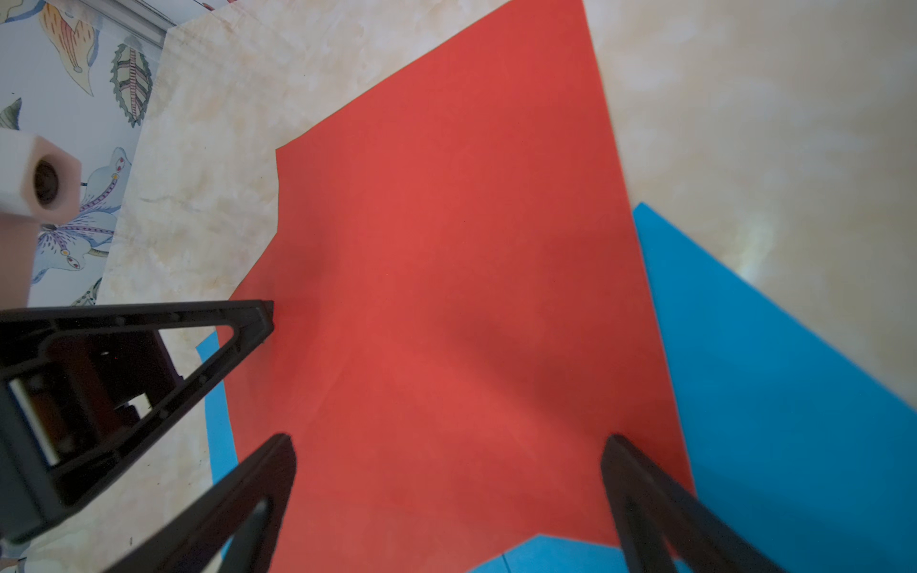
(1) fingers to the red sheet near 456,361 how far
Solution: About 1.5 inches
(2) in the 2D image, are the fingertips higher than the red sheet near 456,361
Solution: No
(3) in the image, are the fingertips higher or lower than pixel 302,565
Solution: Higher
